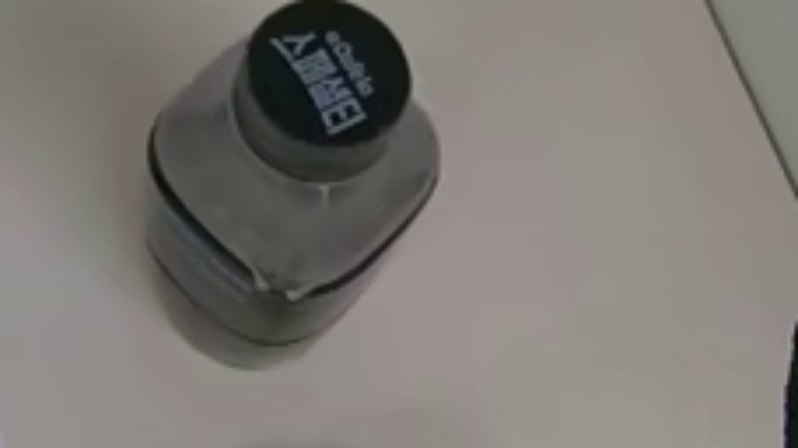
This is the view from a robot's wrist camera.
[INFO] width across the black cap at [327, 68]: 4 cm
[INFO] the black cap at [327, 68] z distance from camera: 31 cm
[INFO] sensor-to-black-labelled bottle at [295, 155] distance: 31 cm
